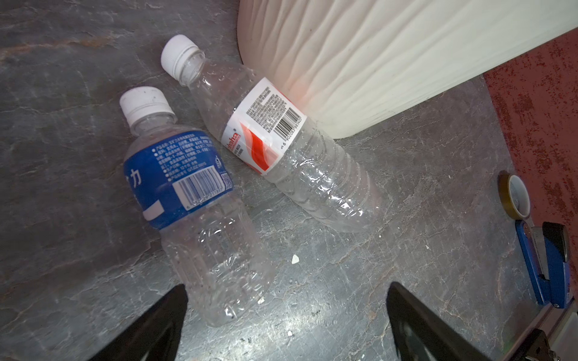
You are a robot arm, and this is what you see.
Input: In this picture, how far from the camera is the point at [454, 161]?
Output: 375 millimeters
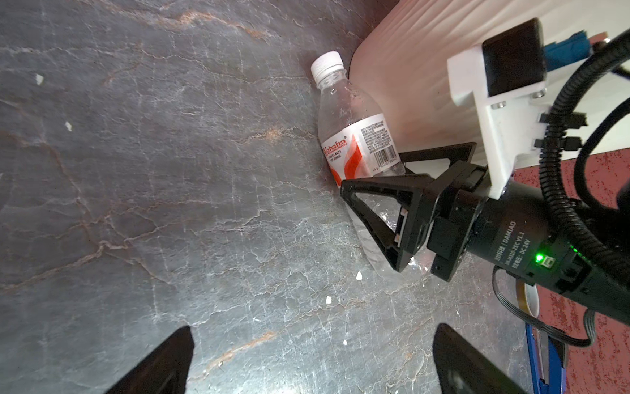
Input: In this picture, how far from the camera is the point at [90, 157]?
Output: 154 millimeters
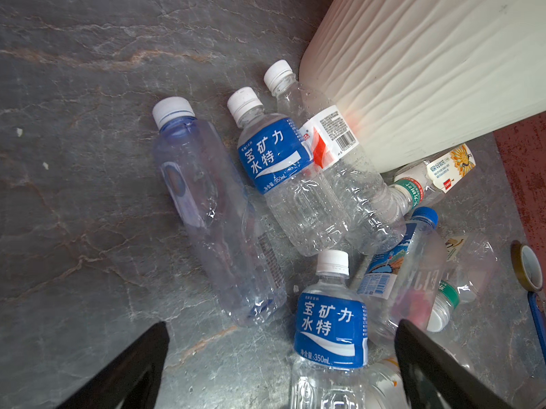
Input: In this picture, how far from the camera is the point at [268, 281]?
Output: 178 millimeters
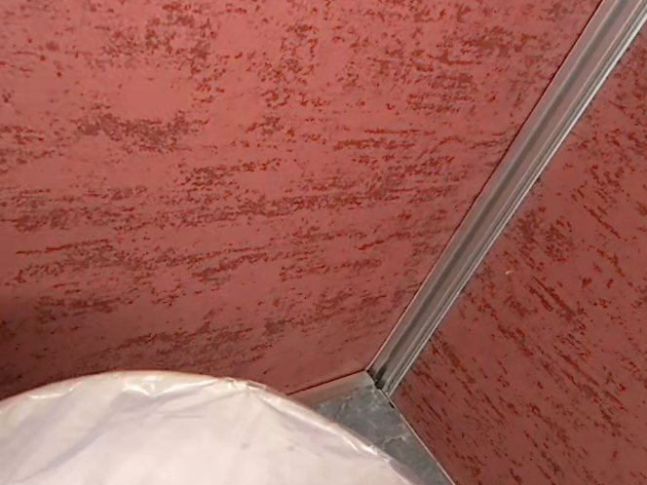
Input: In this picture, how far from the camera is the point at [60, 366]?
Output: 473 millimeters
